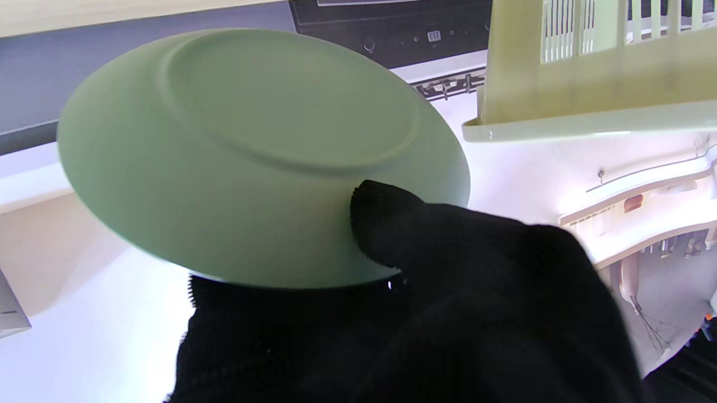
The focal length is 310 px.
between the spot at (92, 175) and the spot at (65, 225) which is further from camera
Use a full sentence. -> In terms of distance to the camera, between the spot at (92, 175) and the spot at (65, 225) the larger belongs to the spot at (65, 225).
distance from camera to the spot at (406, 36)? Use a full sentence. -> The spot at (406, 36) has a depth from the camera of 540 mm.
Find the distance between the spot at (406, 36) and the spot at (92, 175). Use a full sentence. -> The segment joining the spot at (406, 36) and the spot at (92, 175) has a length of 549 mm.
